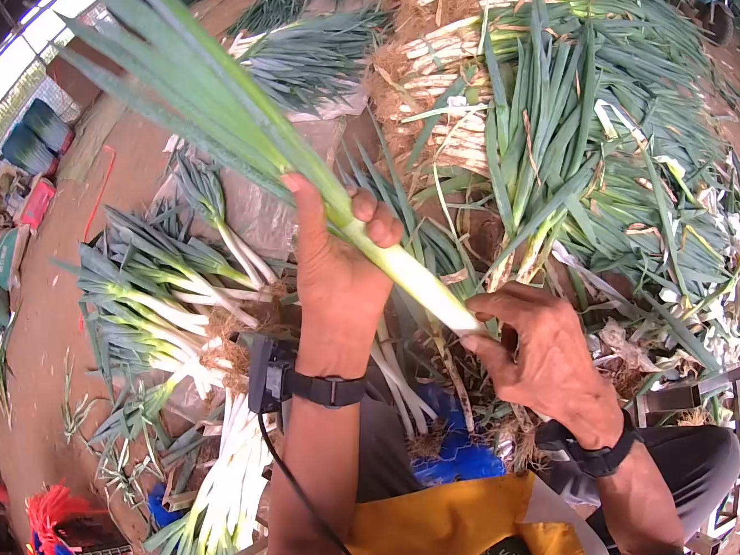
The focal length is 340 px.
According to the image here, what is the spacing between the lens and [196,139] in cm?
26.6

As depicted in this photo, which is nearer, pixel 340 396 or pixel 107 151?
pixel 340 396

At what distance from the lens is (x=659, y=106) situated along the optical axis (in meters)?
0.573

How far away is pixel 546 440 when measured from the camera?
0.864 feet

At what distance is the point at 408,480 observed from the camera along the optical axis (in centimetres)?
34.4

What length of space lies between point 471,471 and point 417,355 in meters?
0.308

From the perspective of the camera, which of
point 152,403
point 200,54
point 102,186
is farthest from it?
point 102,186

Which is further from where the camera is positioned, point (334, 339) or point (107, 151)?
point (107, 151)

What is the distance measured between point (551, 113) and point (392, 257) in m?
0.671

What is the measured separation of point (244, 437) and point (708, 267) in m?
1.226

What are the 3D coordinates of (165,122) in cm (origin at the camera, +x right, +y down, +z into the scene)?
(-19.9, -15.0, 26.3)

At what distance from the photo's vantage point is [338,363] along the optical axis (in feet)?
0.873

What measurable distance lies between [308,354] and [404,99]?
79.8 cm

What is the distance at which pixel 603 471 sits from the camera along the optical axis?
20.8 cm

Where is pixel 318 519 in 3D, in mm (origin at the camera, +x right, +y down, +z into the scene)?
(-50, 216, 250)

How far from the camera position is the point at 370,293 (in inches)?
10.71

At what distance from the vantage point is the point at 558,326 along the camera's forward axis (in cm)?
23.0

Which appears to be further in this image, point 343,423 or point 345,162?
point 345,162

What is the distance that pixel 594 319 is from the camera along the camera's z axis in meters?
0.737

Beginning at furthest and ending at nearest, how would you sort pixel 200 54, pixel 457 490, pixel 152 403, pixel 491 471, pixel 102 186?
pixel 102 186 > pixel 152 403 > pixel 491 471 > pixel 457 490 > pixel 200 54

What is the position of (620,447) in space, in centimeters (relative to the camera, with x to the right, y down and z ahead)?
(20.8, 14.2, 20.3)

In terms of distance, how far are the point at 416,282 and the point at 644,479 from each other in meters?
0.284

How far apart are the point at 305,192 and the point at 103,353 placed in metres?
1.220
